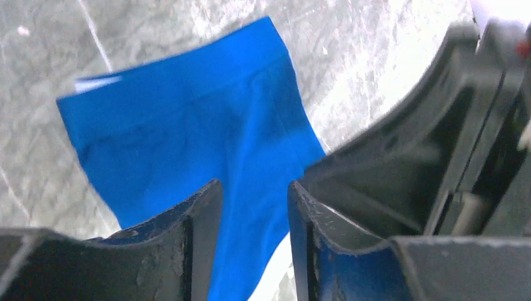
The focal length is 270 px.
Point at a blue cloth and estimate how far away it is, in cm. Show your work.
Location: (198, 119)
Edges: (112, 210), (315, 136)
Span in the image = sqrt((315 - 112)**2 + (210 - 136)**2) = 216 px
Physical span ~ 17.4 cm
Distance = focal length * physical span / span in the image = 270 * 17.4 / 216 = 21.8 cm
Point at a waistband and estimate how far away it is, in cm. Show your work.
Location: (157, 86)
Edges: (64, 123), (278, 35)
Span in the image = sqrt((278 - 64)**2 + (123 - 35)**2) = 231 px
Physical span ~ 17.0 cm
Distance = focal length * physical span / span in the image = 270 * 17.0 / 231 = 19.9 cm
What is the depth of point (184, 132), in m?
0.197
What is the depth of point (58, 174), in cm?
16.7
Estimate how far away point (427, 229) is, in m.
0.121
